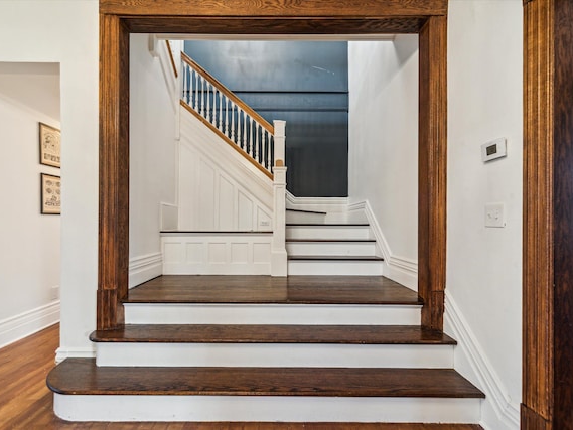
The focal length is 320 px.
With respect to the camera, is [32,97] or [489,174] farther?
[32,97]

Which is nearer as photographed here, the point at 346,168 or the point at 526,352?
the point at 526,352

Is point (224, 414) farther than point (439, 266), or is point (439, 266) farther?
point (439, 266)

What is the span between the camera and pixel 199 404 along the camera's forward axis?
1.58m

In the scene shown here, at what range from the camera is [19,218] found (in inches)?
106

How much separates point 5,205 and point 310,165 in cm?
362

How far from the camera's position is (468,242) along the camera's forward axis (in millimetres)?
1737

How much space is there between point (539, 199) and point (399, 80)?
1765mm

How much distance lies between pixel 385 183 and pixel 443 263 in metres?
1.20

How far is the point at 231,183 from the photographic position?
145 inches

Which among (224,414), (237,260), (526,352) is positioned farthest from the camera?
(237,260)

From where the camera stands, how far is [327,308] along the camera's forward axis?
2.01 metres

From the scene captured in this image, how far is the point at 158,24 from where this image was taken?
6.69 feet

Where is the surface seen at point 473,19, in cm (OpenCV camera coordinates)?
(100, -104, 172)

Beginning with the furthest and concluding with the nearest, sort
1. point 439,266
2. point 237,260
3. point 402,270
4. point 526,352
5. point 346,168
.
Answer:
1. point 346,168
2. point 237,260
3. point 402,270
4. point 439,266
5. point 526,352

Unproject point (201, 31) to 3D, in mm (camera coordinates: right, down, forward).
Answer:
(-572, -1237, 2123)

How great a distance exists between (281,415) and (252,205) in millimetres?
2391

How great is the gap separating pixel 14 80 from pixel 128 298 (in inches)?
73.5

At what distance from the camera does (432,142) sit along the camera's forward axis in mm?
1971

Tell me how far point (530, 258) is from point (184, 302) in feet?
5.92

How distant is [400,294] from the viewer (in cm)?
220

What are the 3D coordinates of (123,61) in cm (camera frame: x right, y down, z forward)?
(-106, -99, 202)

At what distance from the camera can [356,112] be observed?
4.17m
